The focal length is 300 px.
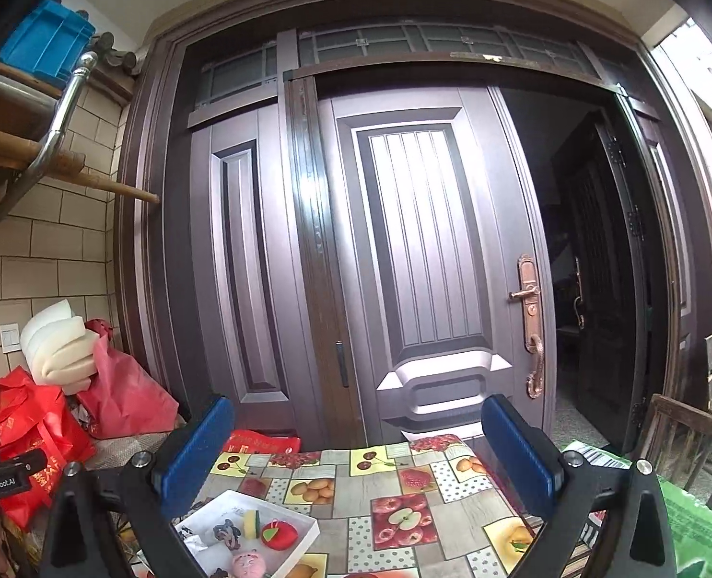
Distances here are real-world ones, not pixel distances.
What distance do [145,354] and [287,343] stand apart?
0.552m

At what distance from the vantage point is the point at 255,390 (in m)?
1.050

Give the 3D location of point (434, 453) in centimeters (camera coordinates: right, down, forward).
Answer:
(21.2, 43.9, 68.5)

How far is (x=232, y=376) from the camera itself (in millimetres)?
1051

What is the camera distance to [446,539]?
0.376 meters

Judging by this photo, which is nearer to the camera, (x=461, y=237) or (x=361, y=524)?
(x=361, y=524)

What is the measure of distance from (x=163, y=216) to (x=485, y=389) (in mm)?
1354

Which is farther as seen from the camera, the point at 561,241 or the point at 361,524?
the point at 561,241

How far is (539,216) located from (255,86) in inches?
51.79

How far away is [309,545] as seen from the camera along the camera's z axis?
0.397 m

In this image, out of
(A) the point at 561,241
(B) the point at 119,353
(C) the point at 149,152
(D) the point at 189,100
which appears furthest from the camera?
(A) the point at 561,241

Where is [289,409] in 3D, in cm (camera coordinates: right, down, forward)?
(-25.1, 45.0, 103.2)

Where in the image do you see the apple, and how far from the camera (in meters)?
(277, 533), 0.383 meters

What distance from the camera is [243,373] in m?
1.050

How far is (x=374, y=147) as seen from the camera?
3.360 feet

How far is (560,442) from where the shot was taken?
1.482m

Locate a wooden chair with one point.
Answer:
[686,445]

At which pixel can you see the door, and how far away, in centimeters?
(428, 252), 100.6 centimeters

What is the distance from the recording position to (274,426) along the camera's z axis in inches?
40.95

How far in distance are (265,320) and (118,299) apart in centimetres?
61.0
